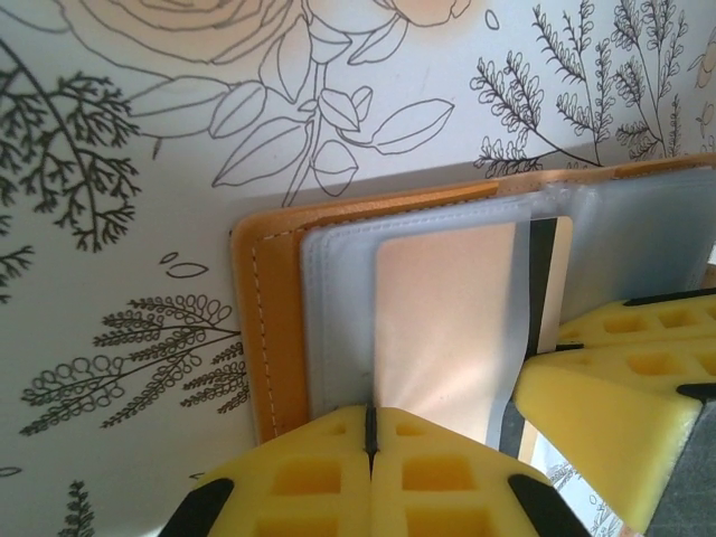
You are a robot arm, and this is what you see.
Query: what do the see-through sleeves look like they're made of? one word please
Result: plastic
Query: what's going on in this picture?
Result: yellow gripper fingers are reaching in around an open tan card holder with clear sleeves and a pale card with a dark stripe, lying on a surface printed with flowers and leaves.
Query: How far into the scene is the thin rectangular credit card at pixel (448, 302), counting from the camera?
Result: 9.5 cm
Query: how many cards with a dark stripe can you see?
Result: just one
